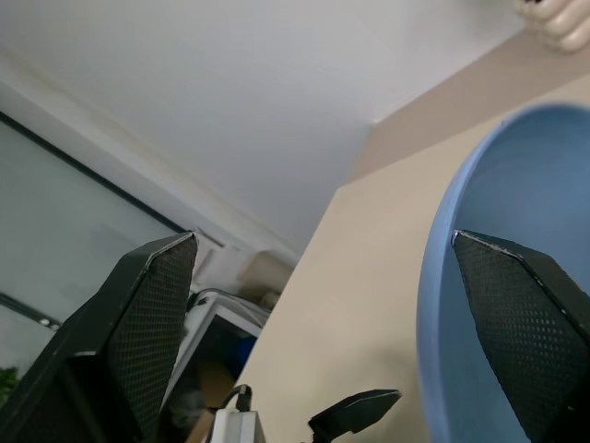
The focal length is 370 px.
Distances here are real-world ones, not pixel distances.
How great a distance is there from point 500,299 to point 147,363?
2.91 inches

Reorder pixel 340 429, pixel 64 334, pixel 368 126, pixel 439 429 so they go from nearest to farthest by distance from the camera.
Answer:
pixel 64 334 → pixel 439 429 → pixel 340 429 → pixel 368 126

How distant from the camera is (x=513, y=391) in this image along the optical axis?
2.94 inches

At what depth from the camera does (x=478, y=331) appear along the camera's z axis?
3.44 inches

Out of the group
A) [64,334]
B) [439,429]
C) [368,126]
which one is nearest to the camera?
[64,334]

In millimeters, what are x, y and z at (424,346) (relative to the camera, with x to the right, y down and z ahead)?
(35, 33, 95)

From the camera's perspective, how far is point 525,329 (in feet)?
0.232

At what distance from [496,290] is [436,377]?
28 mm

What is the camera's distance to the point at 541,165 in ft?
0.441

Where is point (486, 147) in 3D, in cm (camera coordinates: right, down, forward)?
(6.2, -2.3, 11.4)

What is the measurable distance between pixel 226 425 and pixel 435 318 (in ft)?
0.636

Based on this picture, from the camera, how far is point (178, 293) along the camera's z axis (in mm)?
85

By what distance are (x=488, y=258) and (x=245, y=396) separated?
0.233 meters

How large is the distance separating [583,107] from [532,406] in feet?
0.373

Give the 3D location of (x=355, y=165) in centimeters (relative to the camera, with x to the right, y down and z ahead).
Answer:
(14.5, -12.2, 81.2)

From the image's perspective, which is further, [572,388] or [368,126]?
[368,126]

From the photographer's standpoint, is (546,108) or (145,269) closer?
(145,269)

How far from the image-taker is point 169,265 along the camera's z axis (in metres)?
0.080

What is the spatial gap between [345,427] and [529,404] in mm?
252

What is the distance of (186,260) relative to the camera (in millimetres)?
92

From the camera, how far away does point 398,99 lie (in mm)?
787

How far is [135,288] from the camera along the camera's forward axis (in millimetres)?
65

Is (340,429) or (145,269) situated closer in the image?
(145,269)
